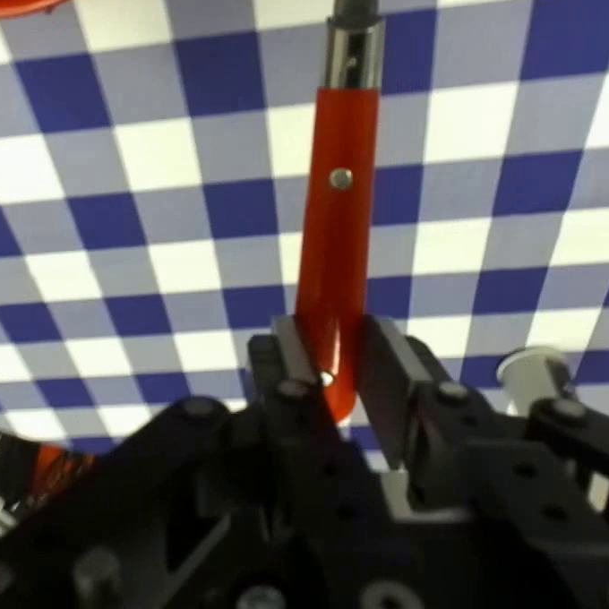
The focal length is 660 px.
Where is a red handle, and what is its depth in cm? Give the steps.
Pixel: (338, 209)
Edge pixels: (302, 250), (367, 256)
Apparent size = √((367 - 302)² + (256 - 250)²) = 65 px
Physical size ≈ 1.5 cm
Depth = focal length × physical size / apparent size = 660 × 1.5 / 65 = 15.2 cm
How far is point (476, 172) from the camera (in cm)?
36.1
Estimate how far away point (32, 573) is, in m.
0.082
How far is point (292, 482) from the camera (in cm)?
9.6
